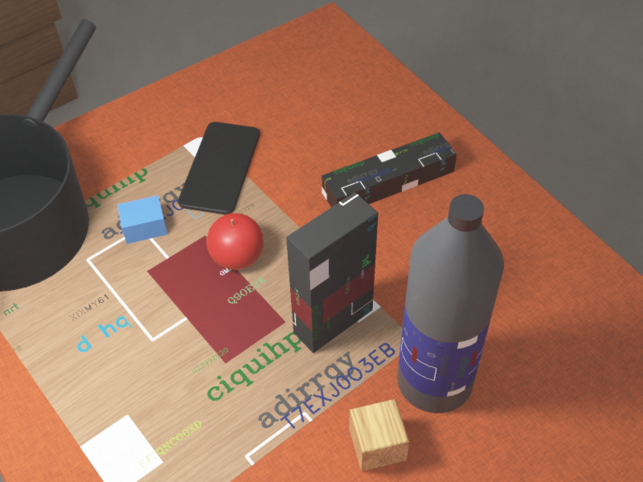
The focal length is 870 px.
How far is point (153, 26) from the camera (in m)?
2.572
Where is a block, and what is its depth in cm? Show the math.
Pixel: (378, 435)
Edges: (371, 404), (386, 464)
Span in pixels = √((386 − 371)² + (464 − 404)²) = 62 px
True span ≈ 6.7 cm
Depth = focal length × true span ÷ span in pixels = 870 × 6.7 ÷ 62 = 94.0 cm
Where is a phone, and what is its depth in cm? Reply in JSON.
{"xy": [219, 168], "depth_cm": 120.2}
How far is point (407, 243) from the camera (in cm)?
113.0
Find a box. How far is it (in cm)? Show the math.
Pixel: (391, 171)
Edges: (324, 197), (453, 150)
Span in pixels = √((453 − 324)² + (197 − 150)²) = 137 px
True span ≈ 18.5 cm
Depth = focal length × true span ÷ span in pixels = 870 × 18.5 ÷ 137 = 117.5 cm
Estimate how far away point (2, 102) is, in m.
2.237
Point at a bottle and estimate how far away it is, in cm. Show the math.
Pixel: (448, 308)
Edges: (406, 298), (493, 308)
Span in pixels = √((493 − 406)² + (308 − 298)²) = 88 px
True span ≈ 8.4 cm
Depth = focal length × true span ÷ span in pixels = 870 × 8.4 ÷ 88 = 83.0 cm
